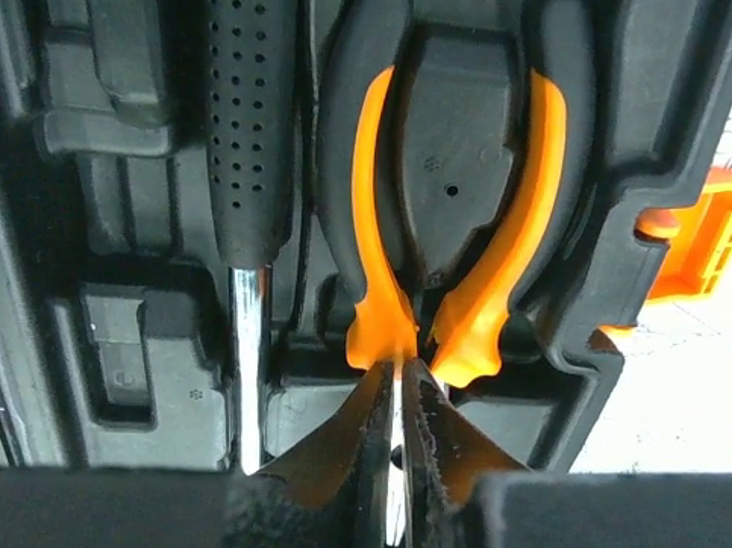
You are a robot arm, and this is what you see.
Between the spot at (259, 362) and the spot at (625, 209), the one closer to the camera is the spot at (625, 209).
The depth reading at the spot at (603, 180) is 12.2 cm.
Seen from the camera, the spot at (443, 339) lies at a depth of 14.6 cm.
